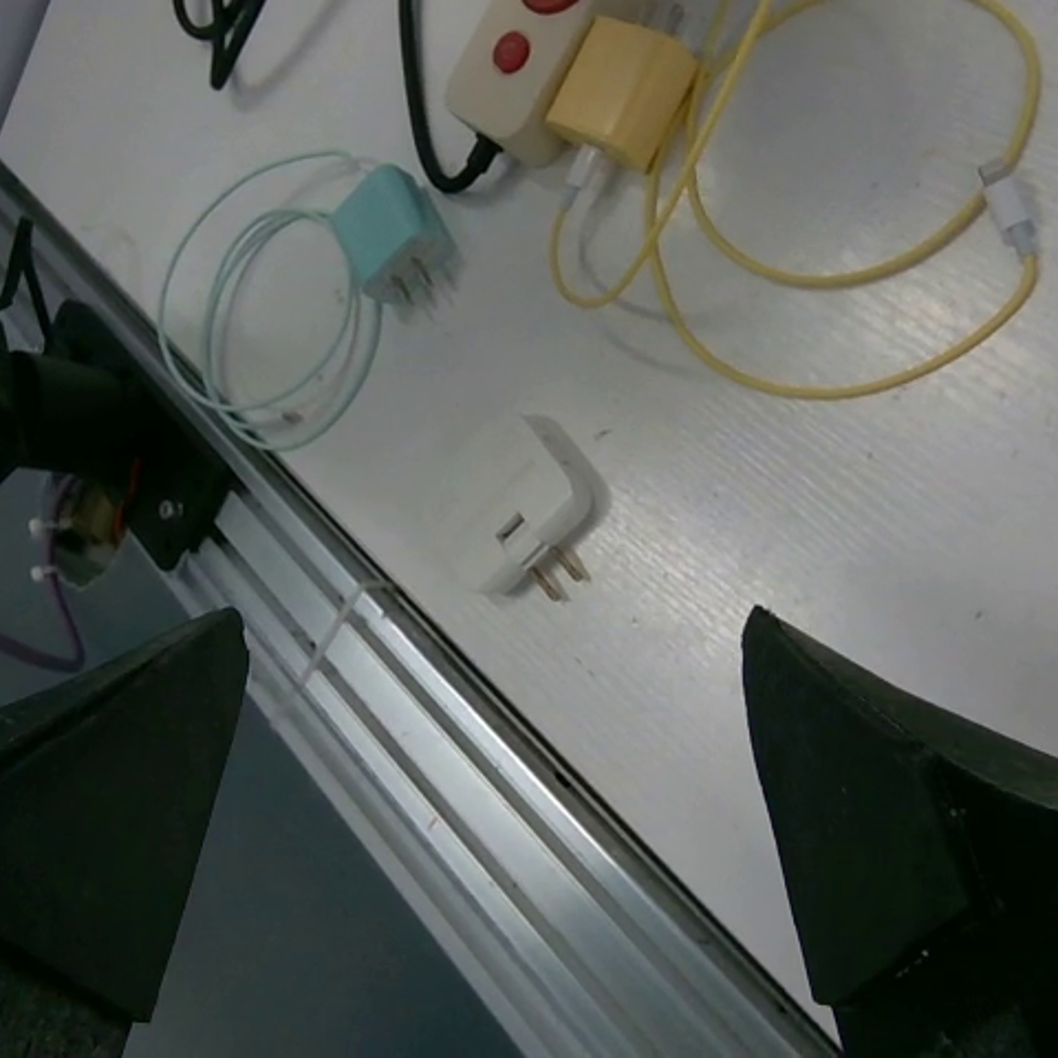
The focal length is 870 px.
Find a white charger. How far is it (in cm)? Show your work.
Location: (519, 494)
Edges: (510, 592), (526, 416)
Apparent span = √((526 − 510)² + (592 − 416)²) = 177 px
True span ≈ 7.0 cm
Depth = focal length × true span / apparent span = 870 × 7.0 / 177 = 34.4 cm
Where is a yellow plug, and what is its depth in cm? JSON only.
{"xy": [627, 87], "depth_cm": 31.2}
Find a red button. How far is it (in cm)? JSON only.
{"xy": [514, 49], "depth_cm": 33.4}
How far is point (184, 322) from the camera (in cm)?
49.2
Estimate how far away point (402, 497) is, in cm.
39.3
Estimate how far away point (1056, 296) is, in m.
0.257
